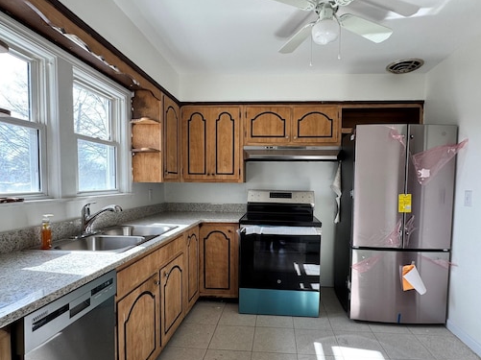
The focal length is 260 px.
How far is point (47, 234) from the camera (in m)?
1.41
